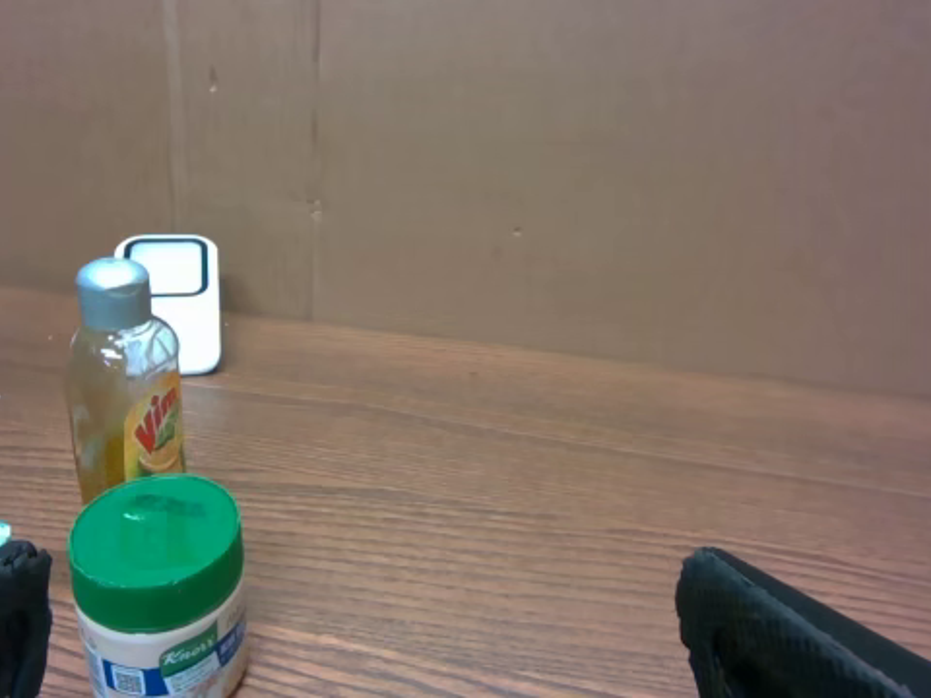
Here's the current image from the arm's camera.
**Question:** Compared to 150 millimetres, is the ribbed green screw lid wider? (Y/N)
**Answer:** N

